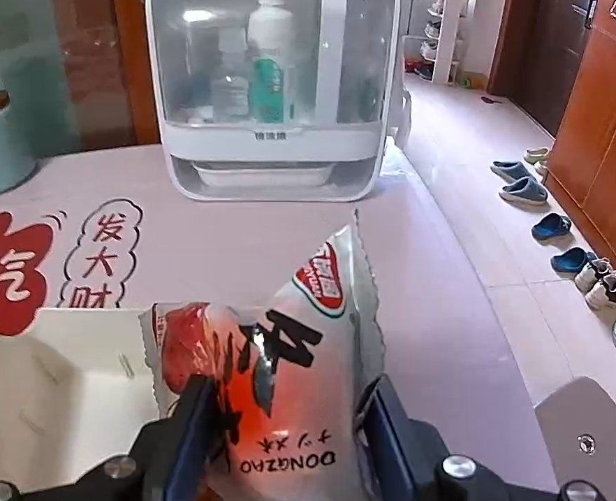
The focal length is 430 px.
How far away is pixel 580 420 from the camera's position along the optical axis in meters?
0.61

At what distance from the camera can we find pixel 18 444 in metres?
0.23

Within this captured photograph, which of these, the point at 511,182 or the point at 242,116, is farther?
the point at 511,182

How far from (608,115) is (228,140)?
1675 millimetres

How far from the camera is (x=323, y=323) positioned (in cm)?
10.2

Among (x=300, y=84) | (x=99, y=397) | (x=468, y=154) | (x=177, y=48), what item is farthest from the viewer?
(x=468, y=154)

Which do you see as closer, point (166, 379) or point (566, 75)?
point (166, 379)

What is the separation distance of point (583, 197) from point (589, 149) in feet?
0.70

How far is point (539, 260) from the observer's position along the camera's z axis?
1.50 m

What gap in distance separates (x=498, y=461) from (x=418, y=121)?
87.35 inches

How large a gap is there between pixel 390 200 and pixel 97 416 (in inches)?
15.57

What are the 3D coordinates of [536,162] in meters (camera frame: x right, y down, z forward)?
(1.207, -0.476, 2.000)

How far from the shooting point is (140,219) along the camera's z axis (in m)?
0.47

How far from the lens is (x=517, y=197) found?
1752mm

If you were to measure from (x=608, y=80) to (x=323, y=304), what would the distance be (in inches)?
73.57

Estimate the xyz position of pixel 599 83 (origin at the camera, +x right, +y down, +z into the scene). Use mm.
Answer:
(1217, -708, 1377)

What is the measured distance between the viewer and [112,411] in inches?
11.63

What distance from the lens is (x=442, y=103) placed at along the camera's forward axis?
8.164 ft

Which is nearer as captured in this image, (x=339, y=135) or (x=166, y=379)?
(x=166, y=379)

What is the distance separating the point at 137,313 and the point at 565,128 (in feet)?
6.55

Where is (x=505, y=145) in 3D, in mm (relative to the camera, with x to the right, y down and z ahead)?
(1103, -593, 2160)

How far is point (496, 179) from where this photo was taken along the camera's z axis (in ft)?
6.19

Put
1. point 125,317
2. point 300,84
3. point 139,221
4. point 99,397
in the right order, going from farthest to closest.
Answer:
point 139,221 → point 300,84 → point 99,397 → point 125,317
